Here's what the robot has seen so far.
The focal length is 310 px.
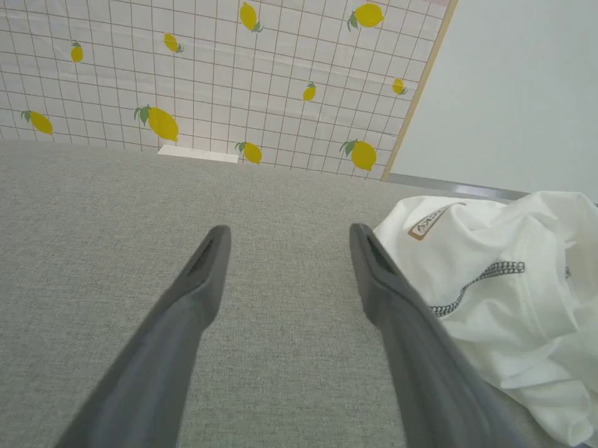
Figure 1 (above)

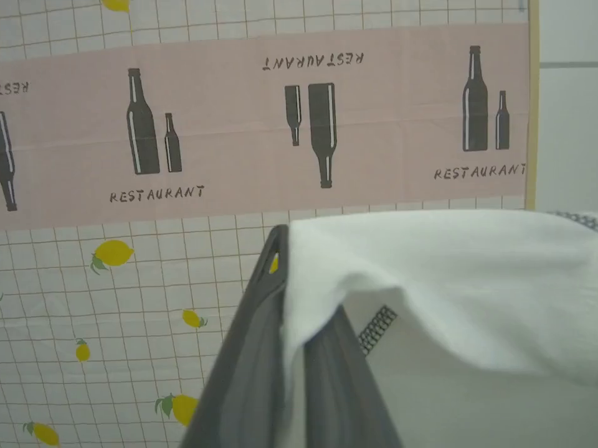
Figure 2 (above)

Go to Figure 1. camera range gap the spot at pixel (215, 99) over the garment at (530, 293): 614 mm
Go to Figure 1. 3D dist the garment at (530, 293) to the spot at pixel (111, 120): 954 mm
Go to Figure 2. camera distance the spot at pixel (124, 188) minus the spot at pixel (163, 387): -82 mm
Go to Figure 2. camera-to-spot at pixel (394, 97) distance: 530 mm
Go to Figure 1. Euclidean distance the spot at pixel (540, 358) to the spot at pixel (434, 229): 93 mm
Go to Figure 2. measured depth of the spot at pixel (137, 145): 511 mm
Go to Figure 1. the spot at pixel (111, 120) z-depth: 792 mm
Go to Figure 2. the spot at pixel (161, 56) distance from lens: 485 mm
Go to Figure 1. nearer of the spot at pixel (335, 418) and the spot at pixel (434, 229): The spot at pixel (335, 418)
